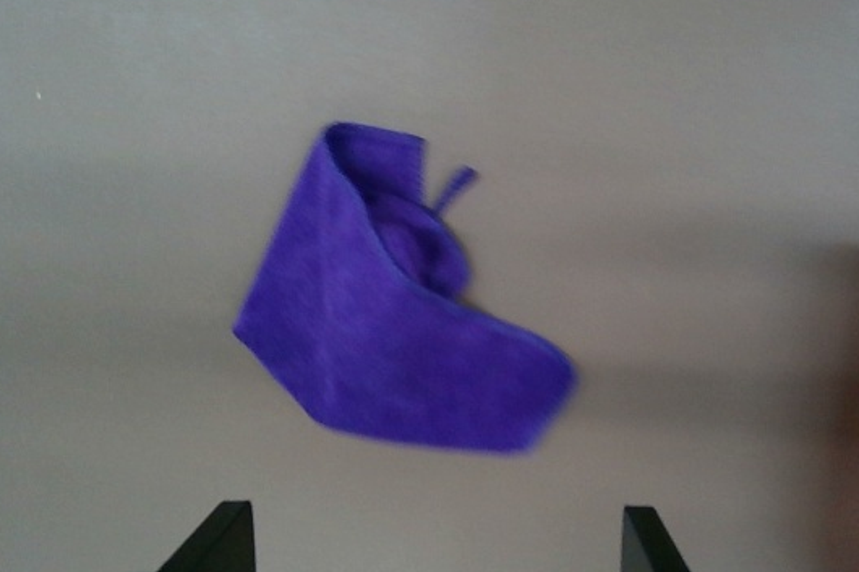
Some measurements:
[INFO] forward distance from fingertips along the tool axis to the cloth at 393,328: 15.4 centimetres.
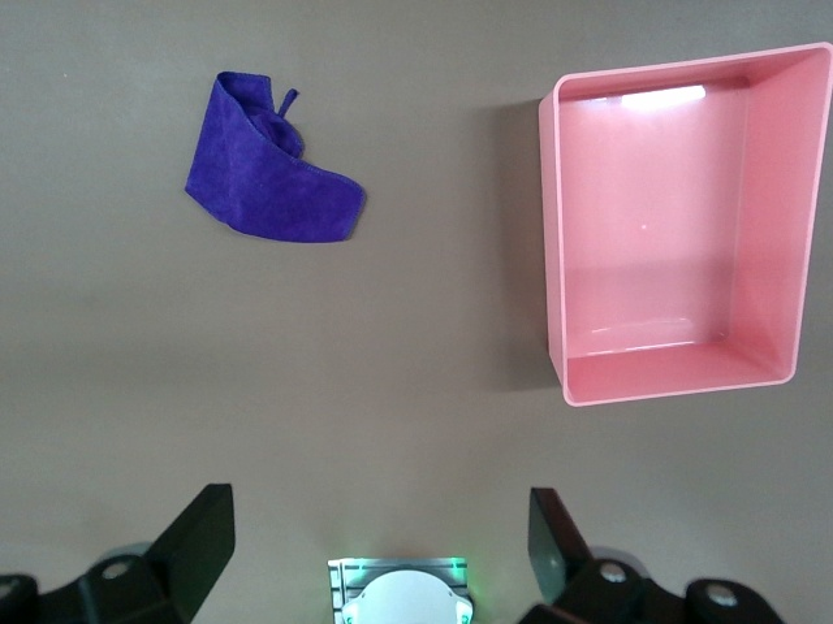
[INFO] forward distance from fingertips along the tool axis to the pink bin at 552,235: 36.8 centimetres.
